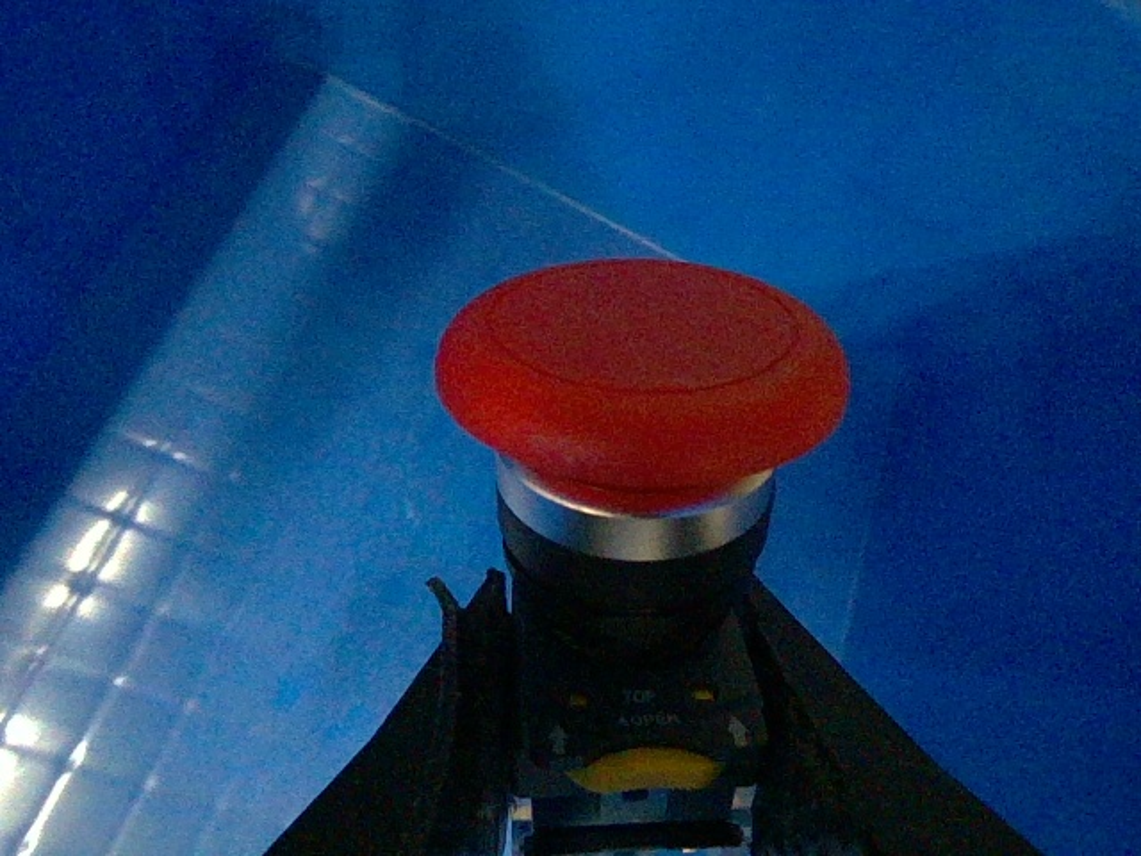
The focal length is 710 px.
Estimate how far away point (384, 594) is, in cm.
23.7
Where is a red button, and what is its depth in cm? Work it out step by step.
Position in the image: (642, 384)
Edge pixels: (437, 389), (849, 389)
Span in the image = 849 - 437 = 412 px
True span ≈ 4.0 cm
Depth = focal length · true span / span in the image = 710 · 4.0 / 412 = 6.9 cm
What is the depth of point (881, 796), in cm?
6.3
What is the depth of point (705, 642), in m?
0.080
